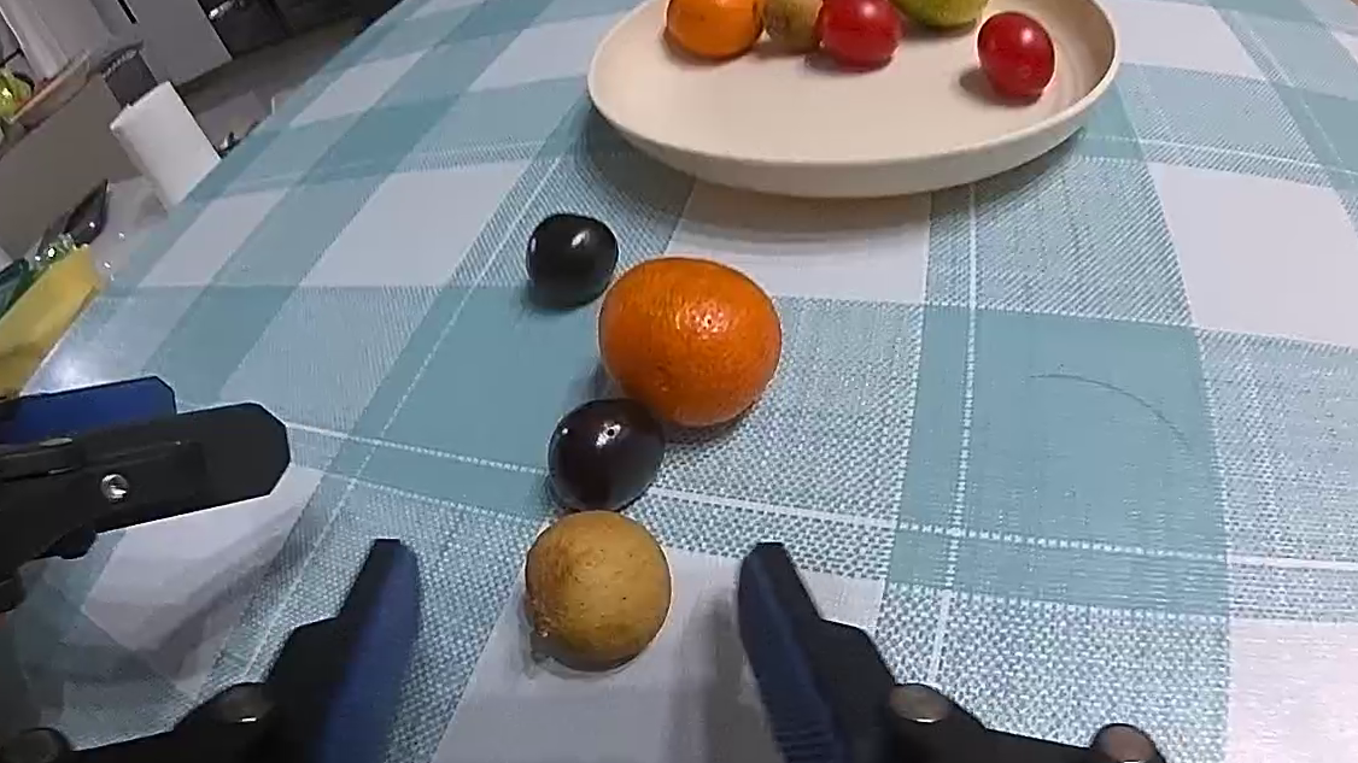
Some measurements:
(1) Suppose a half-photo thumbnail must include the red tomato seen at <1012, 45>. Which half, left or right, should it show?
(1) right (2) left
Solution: (1) right
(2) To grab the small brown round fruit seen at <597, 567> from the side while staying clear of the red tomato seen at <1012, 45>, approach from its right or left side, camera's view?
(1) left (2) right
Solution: (1) left
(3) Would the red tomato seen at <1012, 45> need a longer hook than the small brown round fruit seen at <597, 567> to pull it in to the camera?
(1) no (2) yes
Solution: (2) yes
